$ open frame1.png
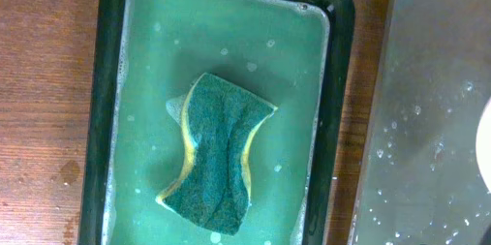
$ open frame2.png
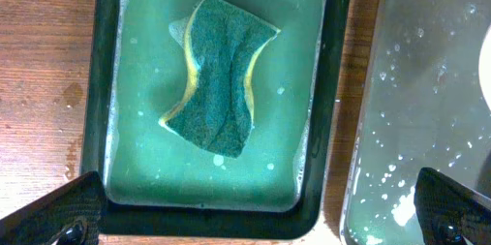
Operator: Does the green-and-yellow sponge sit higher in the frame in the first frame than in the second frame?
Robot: No
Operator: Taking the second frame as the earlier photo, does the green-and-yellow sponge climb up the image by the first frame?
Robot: No
